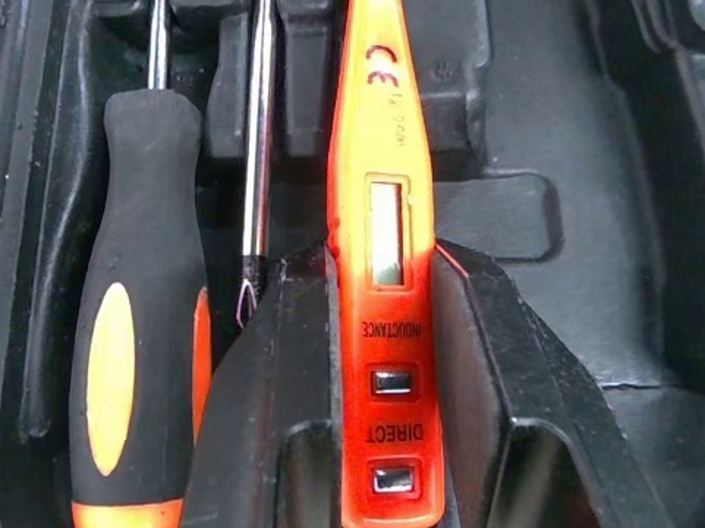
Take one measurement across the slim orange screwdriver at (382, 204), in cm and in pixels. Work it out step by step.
Real size ≈ 1.7 cm
Opposite edges: (329, 207), (433, 203)
Size in pixels = √((433 − 329)² + (207 − 203)²) = 104 px
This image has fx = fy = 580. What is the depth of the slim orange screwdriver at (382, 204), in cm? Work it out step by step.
Distance = focal length × real size / size in pixels = 580 × 1.7 / 104 = 9.5 cm
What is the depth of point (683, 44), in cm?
11.3
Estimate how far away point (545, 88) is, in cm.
13.0
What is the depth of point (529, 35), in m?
0.134
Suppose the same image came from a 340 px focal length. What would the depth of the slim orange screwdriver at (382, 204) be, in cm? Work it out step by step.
Distance = focal length × real size / size in pixels = 340 × 1.7 / 104 = 5.6 cm
